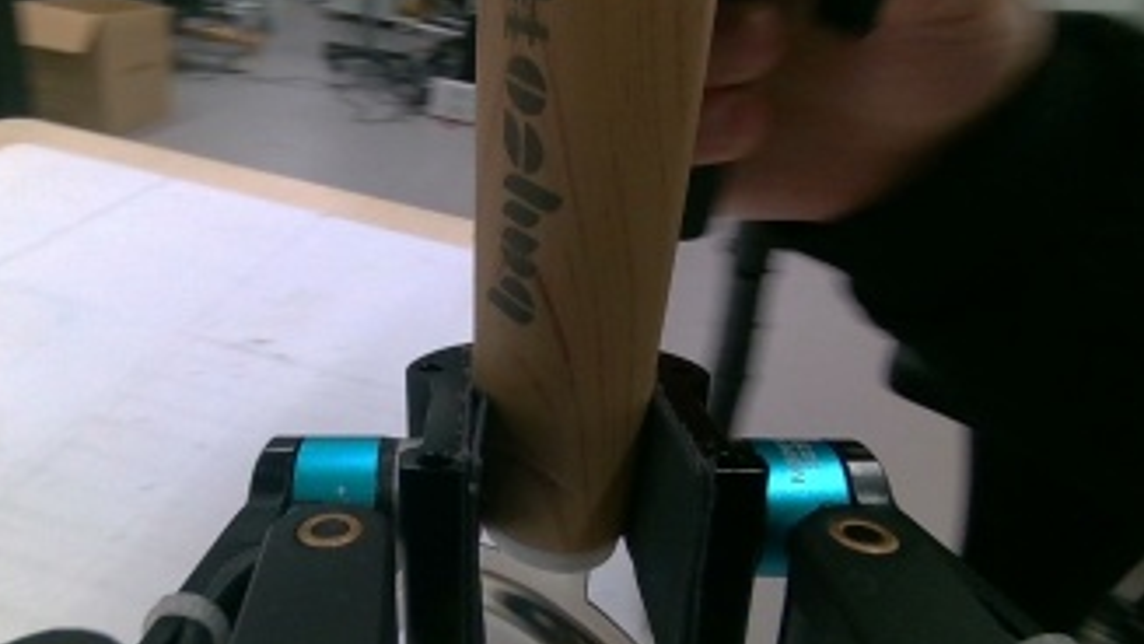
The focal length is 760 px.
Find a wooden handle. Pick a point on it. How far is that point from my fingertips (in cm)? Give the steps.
Where the fingertips would meet: at (541, 424), depth ≈ 11.4 cm
Wooden handle: at (596, 19), depth ≈ 7.2 cm
Ahead = object depth − fingertip depth = 7.2 − 11.4 = -4.2 cm
Right of the fingertips ≈ 0.2 cm
Down from the fingertips ≈ -4.1 cm
Total distance = √(ahead² + right² + down²) = √((-4.2)² + 0.2² + (-4.1)²) = 5.9 cm
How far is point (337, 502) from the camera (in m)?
0.080
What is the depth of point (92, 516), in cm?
28.2
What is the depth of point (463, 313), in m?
0.465
